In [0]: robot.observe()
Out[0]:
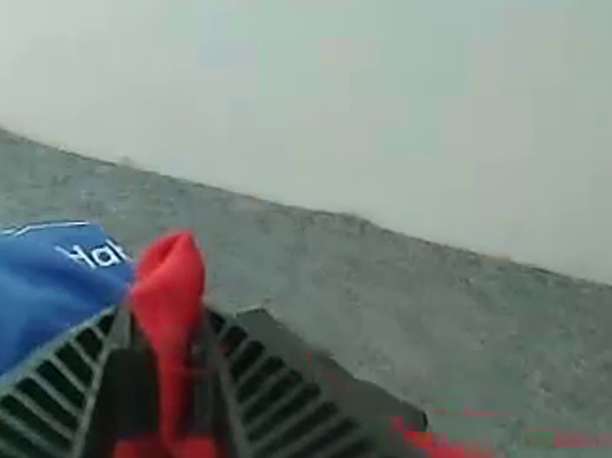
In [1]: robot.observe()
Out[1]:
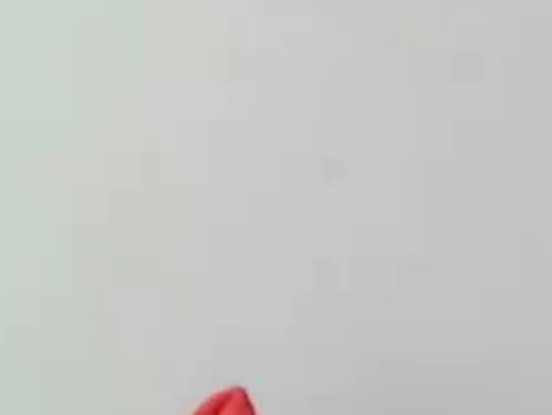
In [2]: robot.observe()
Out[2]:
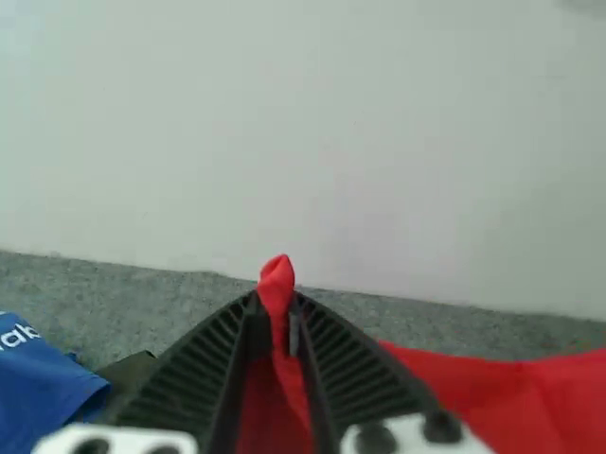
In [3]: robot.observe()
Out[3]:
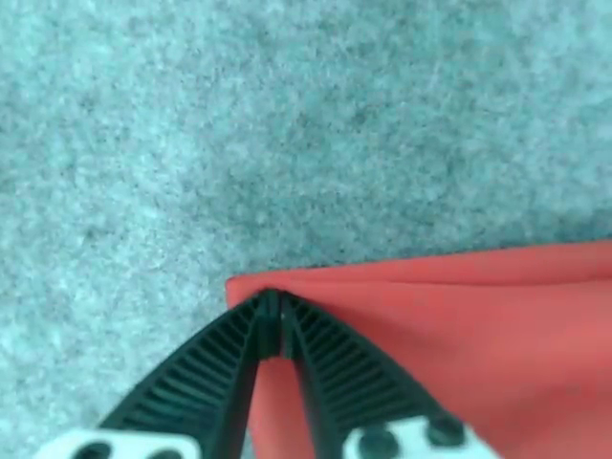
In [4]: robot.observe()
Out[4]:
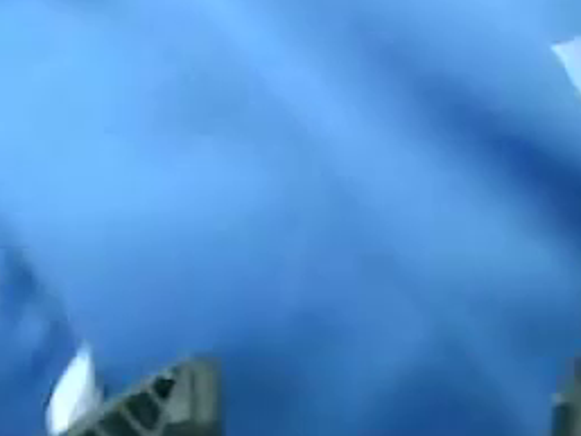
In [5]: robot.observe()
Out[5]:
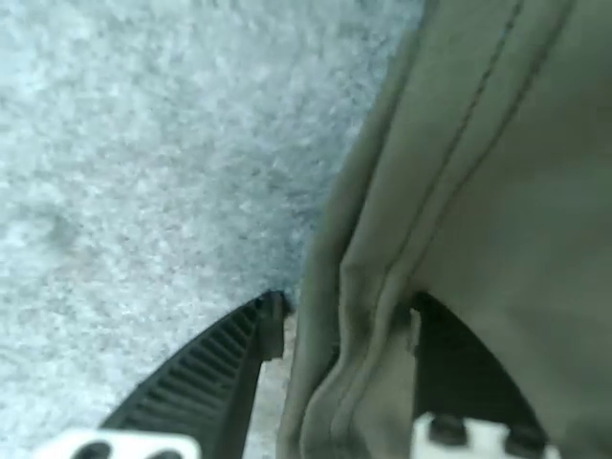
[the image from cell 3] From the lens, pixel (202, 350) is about 10.0 cm away.
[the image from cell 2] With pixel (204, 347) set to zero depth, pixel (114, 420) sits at -2.3 cm.
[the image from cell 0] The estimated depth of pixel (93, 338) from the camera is 12.3 cm.
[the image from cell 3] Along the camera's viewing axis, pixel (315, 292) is 12.9 cm out.
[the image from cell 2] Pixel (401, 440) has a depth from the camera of 7.2 cm.
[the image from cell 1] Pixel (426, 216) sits 46.7 cm from the camera.
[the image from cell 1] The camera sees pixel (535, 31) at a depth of 42.8 cm.
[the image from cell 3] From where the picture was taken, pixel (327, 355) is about 9.8 cm away.
